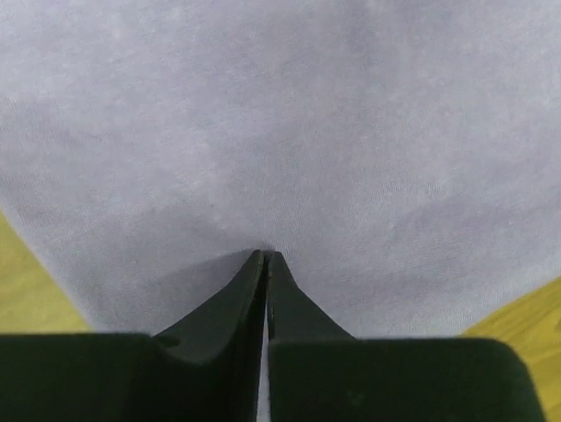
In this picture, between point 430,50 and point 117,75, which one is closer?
point 117,75

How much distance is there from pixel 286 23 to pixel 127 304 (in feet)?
0.360

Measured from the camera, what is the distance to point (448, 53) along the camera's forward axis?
0.156 metres

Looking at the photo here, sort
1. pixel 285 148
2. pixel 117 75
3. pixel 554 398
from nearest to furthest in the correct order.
pixel 117 75 < pixel 285 148 < pixel 554 398

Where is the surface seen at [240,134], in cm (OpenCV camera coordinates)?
(-1.4, -2.6, 14.5)

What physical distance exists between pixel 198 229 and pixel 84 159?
0.043 metres

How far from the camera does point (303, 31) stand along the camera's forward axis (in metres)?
0.142

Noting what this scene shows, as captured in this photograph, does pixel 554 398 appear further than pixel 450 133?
Yes

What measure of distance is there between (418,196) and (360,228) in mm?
26

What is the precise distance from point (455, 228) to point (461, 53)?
2.65 inches

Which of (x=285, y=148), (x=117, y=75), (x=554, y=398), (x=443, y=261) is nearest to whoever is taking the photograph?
(x=117, y=75)

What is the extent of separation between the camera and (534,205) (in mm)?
176

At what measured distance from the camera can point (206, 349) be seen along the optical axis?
0.229 ft

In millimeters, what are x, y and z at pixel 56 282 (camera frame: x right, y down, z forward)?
(-74, 23, 141)

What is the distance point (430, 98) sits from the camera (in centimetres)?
15.9

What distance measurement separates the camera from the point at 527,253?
0.183m

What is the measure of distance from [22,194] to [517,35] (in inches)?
7.18

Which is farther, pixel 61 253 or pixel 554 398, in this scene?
pixel 554 398

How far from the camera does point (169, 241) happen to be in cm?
14.9

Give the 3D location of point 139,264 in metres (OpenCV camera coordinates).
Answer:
(-0.049, 0.018, 0.148)

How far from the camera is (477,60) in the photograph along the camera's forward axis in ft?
0.524

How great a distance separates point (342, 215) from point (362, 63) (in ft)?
0.179

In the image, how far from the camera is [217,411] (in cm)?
5.4
